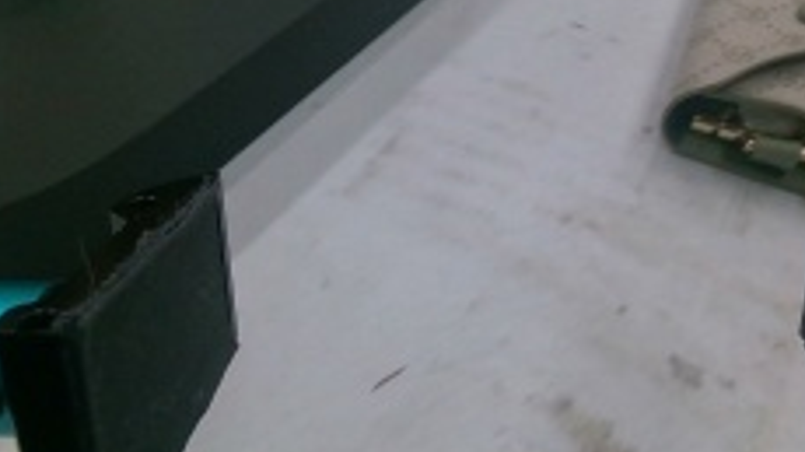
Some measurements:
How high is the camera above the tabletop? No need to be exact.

6 inches

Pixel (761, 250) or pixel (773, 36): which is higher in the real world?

Pixel (773, 36)

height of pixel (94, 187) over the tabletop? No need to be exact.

1 inch

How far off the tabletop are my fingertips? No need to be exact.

3 inches

